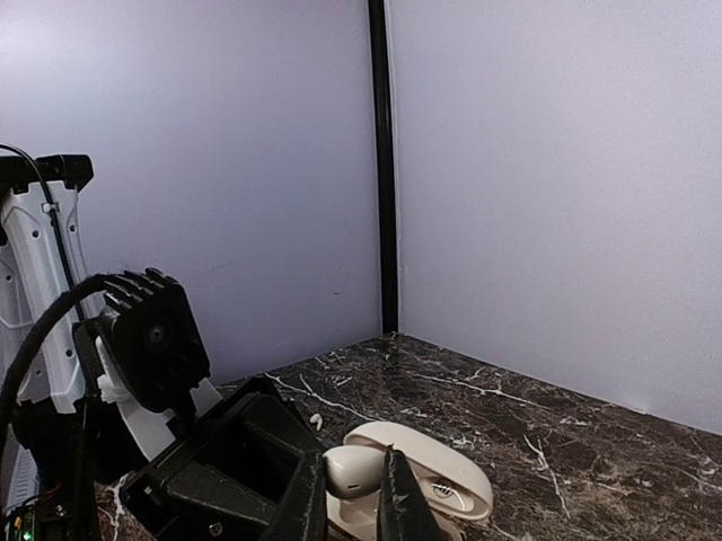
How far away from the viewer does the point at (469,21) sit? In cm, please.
65.3 cm
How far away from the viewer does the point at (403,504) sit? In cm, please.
6.7 cm
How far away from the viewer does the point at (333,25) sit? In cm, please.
78.5 cm
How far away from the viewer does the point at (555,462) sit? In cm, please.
40.9 cm
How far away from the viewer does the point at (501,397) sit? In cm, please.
59.1 cm
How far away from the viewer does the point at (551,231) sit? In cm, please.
61.7 cm
